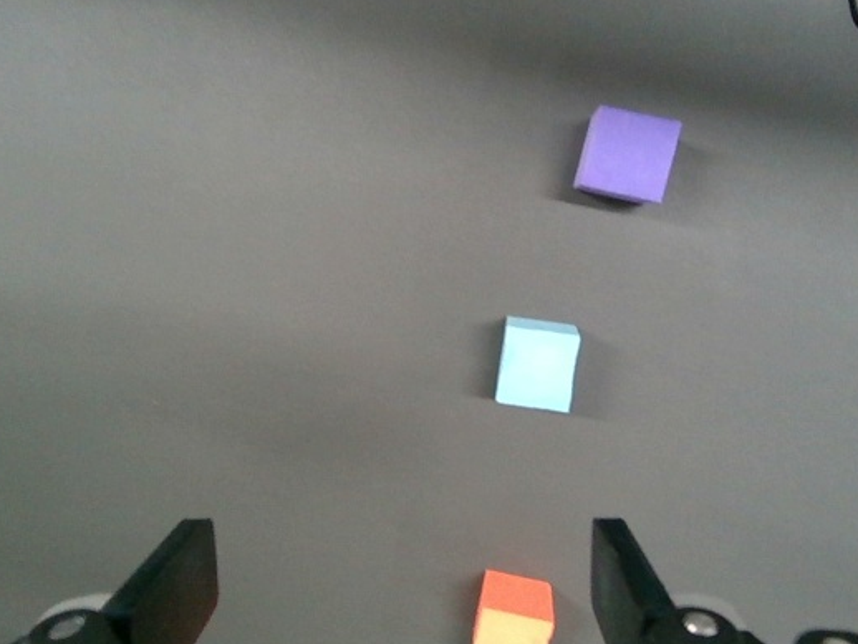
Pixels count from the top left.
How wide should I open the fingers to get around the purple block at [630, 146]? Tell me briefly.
About 2.5 in.
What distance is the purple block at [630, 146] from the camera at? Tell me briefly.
18.6 in, roughly.
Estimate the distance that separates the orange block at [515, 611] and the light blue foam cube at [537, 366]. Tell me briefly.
Somewhere around 8.5 in.
